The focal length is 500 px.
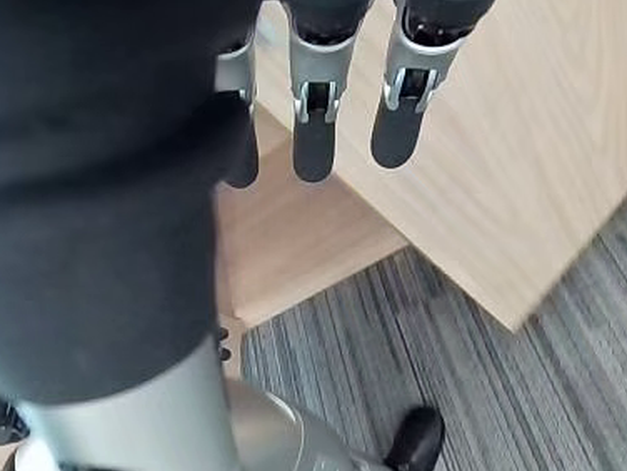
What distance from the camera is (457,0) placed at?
0.091 metres

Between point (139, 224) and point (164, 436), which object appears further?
point (164, 436)

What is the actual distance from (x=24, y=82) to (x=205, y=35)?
21 mm

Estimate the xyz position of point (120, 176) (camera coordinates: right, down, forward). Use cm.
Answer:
(-2.6, -0.8, 6.7)

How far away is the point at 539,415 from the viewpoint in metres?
0.700

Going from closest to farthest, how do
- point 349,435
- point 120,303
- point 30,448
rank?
point 120,303 < point 30,448 < point 349,435

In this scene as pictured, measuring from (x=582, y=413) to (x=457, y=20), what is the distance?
0.694 m

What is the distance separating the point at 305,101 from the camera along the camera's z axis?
0.170m

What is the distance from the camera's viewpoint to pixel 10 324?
0.246ft

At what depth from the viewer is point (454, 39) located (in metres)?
0.141

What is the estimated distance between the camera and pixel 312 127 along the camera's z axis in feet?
0.596

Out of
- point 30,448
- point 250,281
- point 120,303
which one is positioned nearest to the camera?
point 120,303

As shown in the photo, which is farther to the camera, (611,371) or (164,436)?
(611,371)

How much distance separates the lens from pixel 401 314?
2.877ft

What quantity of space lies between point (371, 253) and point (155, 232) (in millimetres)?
863

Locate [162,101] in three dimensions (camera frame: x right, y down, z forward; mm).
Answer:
(-20, -18, 68)

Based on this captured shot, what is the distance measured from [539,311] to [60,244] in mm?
780

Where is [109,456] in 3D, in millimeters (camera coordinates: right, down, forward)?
(-54, 59, 124)

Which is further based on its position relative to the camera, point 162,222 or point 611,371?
point 611,371

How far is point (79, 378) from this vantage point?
9.1 centimetres

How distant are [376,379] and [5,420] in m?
0.624

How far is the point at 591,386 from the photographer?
2.232 feet

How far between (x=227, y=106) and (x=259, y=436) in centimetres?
29.5
